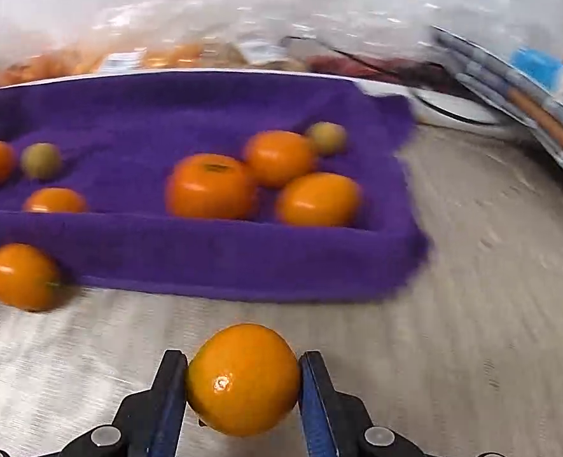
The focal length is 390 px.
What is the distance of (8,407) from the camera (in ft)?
0.394

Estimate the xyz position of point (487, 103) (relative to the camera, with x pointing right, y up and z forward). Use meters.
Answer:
(0.203, 0.124, 0.332)

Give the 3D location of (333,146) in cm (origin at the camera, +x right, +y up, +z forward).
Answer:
(3.5, 5.6, 26.1)

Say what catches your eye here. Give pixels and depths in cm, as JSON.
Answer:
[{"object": "purple towel-lined tray", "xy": [133, 269], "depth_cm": 17.0}]

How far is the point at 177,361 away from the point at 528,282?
7.88 inches

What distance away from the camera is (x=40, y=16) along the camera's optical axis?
1.369ft

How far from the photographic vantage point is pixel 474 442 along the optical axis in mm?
126

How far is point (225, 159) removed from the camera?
0.639ft

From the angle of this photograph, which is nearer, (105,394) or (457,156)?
(105,394)

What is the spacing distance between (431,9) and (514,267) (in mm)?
325

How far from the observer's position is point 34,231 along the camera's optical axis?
16.1 cm

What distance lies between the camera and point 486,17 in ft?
1.338

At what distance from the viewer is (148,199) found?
8.86 inches

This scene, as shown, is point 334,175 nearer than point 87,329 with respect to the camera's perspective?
No

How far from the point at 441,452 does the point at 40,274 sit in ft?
0.620

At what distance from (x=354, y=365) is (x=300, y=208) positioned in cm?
7.7

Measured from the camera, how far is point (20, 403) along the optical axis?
123mm

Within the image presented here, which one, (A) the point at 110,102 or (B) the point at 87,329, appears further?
(A) the point at 110,102
